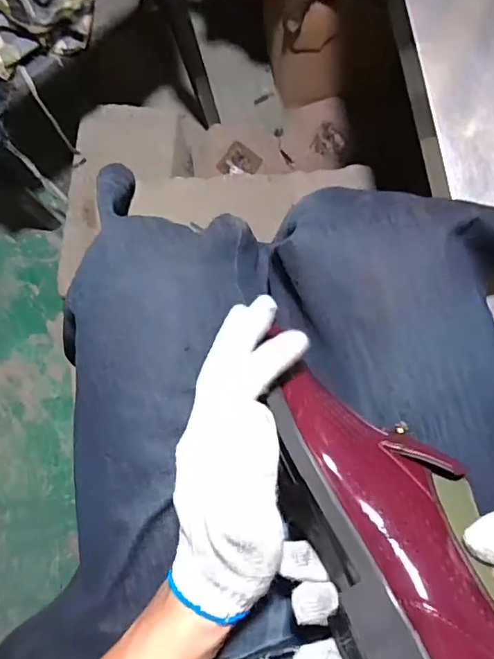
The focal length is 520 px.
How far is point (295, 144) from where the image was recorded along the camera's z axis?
47.48 inches

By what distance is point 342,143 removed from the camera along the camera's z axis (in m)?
1.206

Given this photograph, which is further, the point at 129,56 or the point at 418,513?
the point at 129,56

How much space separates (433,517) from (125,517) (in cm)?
20.3

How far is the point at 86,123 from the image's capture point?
1.043 m

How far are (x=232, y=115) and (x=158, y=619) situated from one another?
1.136 meters

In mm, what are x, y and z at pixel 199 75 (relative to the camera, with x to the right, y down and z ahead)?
(-91, -481, 1013)

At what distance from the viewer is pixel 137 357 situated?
1.200 feet

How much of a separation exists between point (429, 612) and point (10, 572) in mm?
1120

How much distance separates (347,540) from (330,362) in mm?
146

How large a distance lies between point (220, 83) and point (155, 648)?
122.0cm

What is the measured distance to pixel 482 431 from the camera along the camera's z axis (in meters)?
0.369

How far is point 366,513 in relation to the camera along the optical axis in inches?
11.12

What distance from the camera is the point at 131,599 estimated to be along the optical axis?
359mm

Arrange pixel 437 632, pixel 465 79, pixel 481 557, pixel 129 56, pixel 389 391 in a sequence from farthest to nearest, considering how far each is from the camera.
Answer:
pixel 129 56
pixel 465 79
pixel 389 391
pixel 481 557
pixel 437 632

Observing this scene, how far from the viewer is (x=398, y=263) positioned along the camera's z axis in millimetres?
365

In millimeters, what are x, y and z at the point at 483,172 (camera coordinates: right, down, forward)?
(219, -144, 489)

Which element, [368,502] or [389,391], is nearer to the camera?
[368,502]

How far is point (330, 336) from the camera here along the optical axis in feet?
1.264

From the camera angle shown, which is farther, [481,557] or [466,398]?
[466,398]

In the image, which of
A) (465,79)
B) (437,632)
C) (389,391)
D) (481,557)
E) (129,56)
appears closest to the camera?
(437,632)

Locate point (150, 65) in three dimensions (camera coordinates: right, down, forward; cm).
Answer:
(-22.3, -60.9, 123.6)

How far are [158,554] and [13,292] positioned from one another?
1015 millimetres
